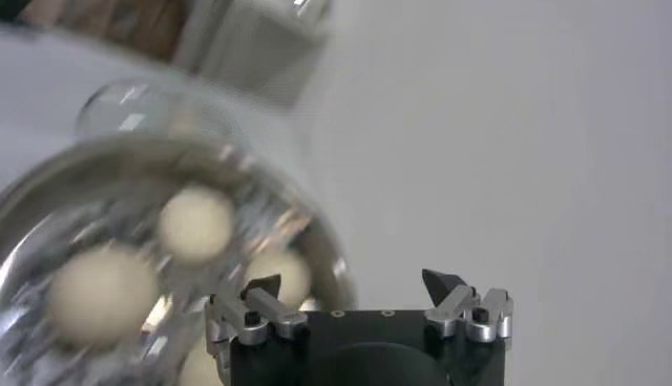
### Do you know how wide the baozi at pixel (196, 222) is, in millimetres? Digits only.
73

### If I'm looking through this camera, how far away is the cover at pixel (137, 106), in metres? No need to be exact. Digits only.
0.63

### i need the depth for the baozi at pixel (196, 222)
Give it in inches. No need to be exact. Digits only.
14

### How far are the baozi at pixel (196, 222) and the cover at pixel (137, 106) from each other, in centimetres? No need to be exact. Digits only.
41

